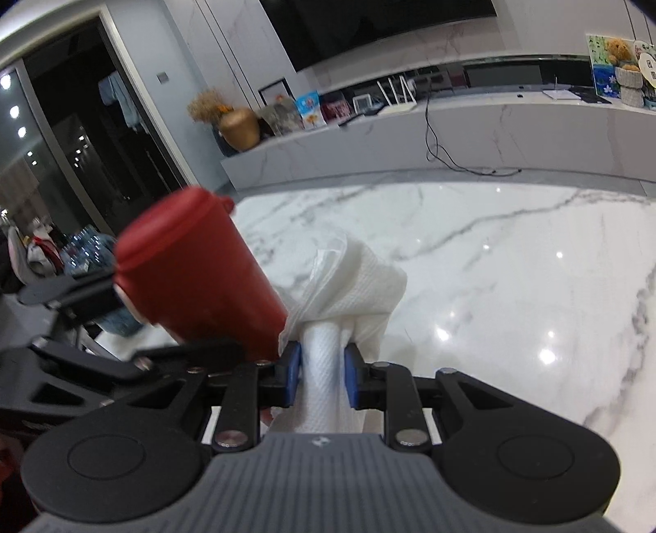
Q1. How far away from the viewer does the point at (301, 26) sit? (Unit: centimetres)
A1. 125.1 cm

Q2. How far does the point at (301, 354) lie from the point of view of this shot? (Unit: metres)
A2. 0.126 m

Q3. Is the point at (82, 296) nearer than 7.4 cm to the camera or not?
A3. No

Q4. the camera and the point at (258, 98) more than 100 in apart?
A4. No

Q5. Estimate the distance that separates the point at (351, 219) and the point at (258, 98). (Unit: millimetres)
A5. 1966 mm

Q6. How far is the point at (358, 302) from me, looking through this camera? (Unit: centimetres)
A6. 13.7 cm

